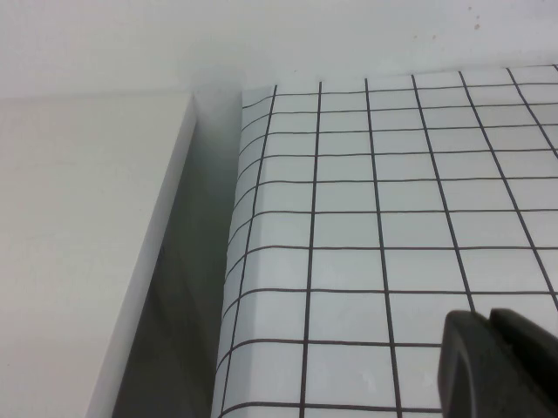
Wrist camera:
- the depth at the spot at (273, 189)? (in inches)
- The estimated depth of the spot at (273, 189) from the camera is 15.5 inches.
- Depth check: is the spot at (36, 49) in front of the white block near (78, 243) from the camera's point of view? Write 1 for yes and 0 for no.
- 0
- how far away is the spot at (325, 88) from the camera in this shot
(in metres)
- The estimated depth of the spot at (325, 88) from the camera is 0.522 metres.
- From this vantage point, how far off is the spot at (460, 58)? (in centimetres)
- From the viewpoint of this photo, the spot at (460, 58) is 51.1 centimetres away.
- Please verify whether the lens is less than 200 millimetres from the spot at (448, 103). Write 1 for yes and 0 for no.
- 0
